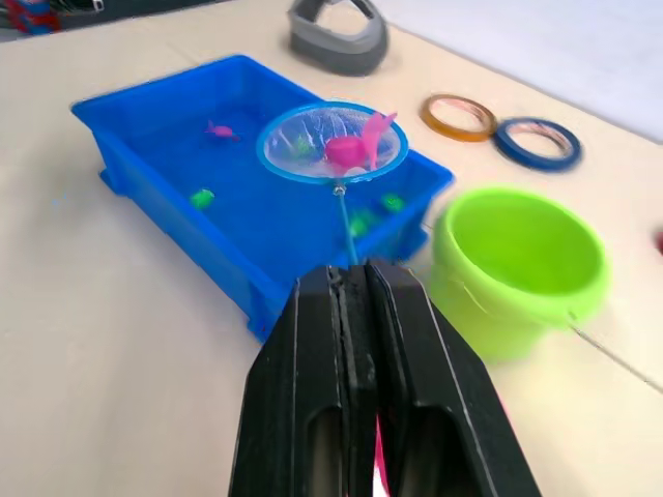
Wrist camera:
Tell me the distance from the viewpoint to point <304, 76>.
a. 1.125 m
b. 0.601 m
b. 0.601 m
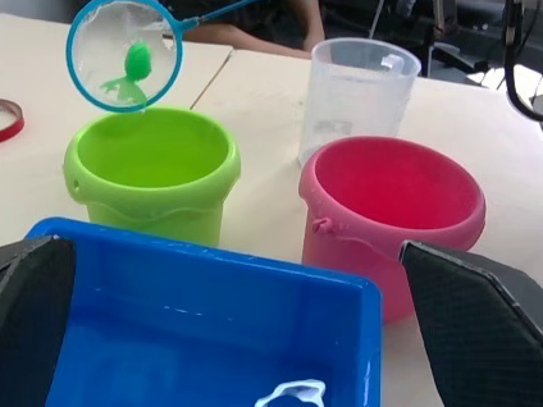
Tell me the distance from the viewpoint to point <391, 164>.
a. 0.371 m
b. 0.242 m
a. 0.371 m
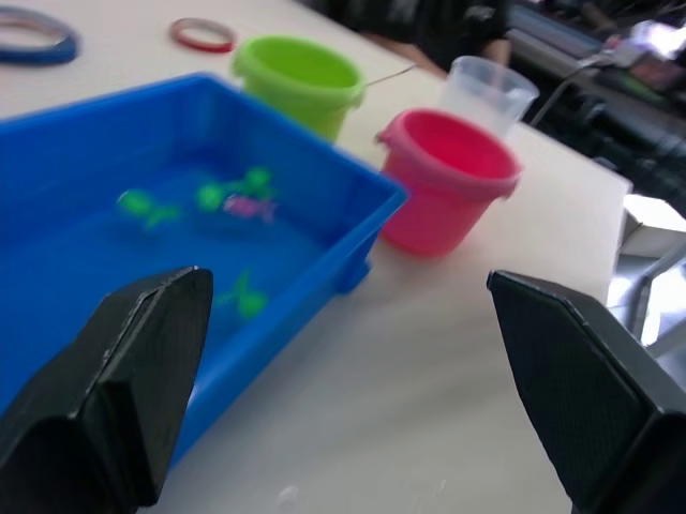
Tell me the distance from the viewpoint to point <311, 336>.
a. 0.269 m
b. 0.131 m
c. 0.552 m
a. 0.269 m
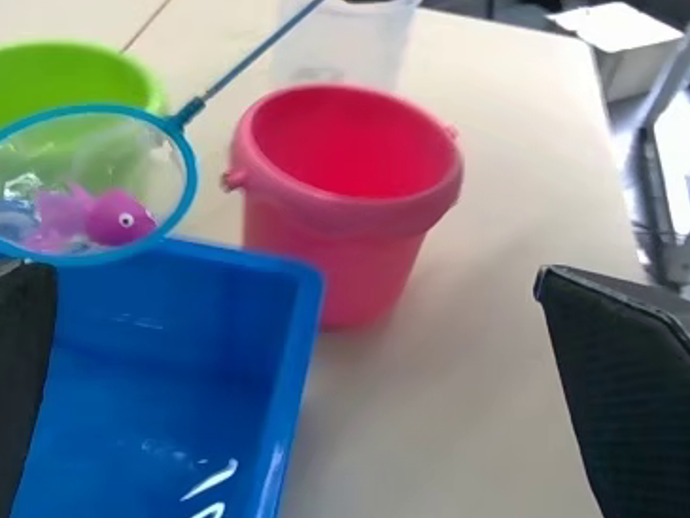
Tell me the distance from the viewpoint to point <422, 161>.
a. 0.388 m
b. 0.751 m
a. 0.388 m
